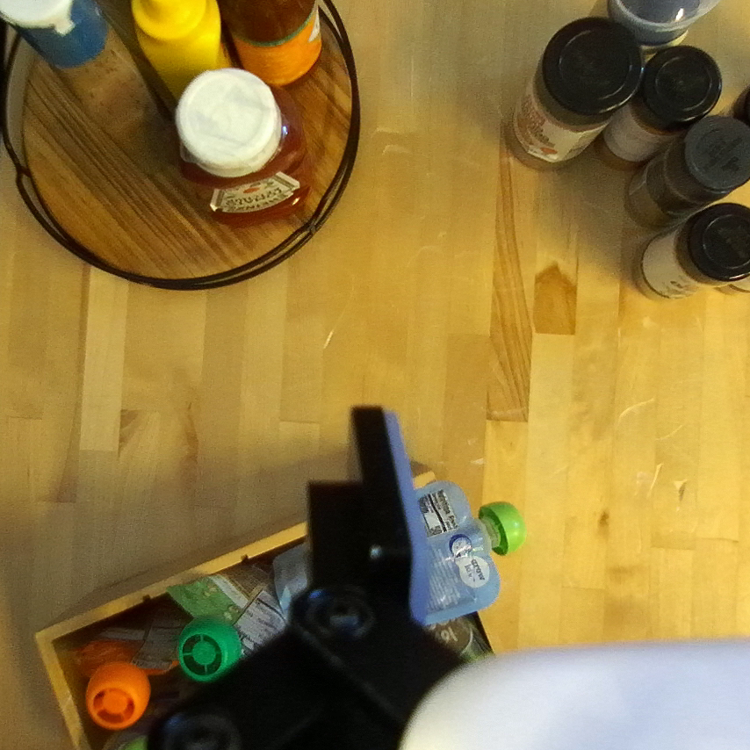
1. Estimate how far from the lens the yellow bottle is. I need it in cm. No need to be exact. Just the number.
48
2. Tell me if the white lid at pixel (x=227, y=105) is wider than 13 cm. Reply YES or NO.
NO
